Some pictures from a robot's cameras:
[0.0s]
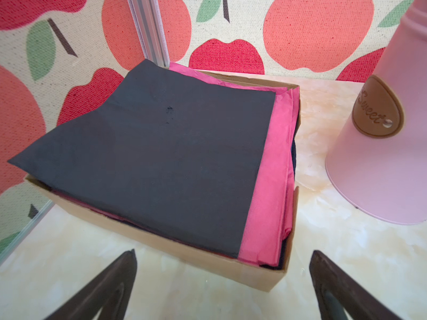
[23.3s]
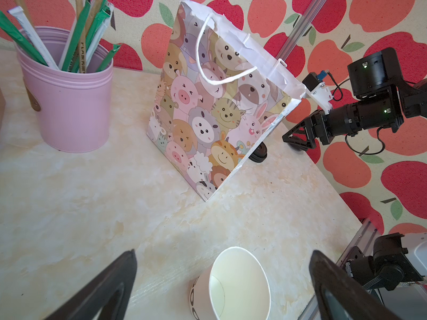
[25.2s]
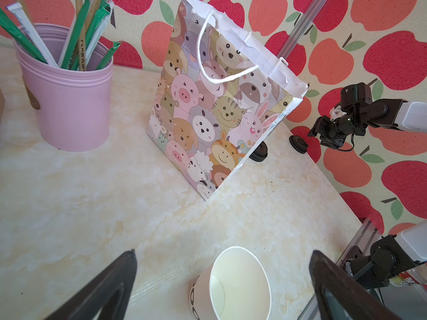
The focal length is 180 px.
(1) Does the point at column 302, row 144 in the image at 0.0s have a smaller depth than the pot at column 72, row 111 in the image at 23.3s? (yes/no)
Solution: Yes.
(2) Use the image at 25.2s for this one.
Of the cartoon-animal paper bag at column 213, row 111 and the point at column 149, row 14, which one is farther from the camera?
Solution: The point at column 149, row 14.
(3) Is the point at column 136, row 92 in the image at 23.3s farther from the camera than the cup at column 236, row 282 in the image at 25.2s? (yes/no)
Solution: Yes.
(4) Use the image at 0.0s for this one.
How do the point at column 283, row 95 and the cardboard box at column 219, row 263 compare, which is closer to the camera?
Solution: The cardboard box at column 219, row 263.
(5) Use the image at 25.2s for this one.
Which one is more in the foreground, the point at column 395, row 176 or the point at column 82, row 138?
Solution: The point at column 82, row 138.
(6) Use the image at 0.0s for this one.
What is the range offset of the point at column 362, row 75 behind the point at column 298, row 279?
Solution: 21.2 centimetres.
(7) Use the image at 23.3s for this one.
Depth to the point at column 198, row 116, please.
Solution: 31.5 centimetres.
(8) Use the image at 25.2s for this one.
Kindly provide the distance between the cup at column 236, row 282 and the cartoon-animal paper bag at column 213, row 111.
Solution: 27.3 centimetres.
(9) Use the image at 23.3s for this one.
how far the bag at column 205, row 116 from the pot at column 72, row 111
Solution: 20.0 centimetres.
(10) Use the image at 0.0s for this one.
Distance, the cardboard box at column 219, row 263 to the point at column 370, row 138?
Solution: 15.0 centimetres.
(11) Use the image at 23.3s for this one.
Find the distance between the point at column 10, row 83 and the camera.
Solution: 36.6 centimetres.
